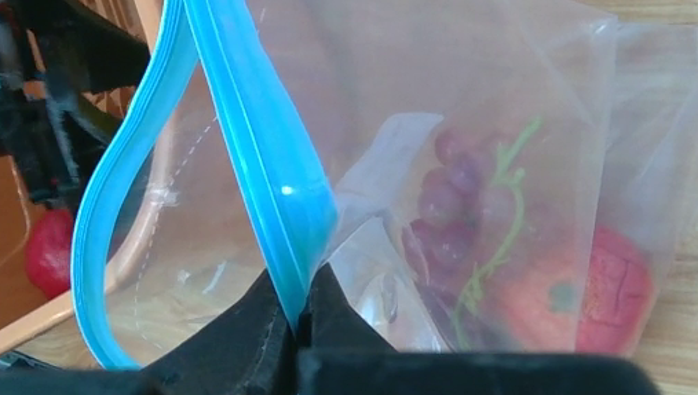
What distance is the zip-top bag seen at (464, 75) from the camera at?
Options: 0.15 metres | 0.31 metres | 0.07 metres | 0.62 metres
0.31 metres

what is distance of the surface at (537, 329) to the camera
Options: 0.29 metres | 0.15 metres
0.29 metres

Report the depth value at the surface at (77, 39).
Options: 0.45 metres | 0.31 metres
0.31 metres

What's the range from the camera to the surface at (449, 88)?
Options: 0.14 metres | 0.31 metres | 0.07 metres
0.31 metres

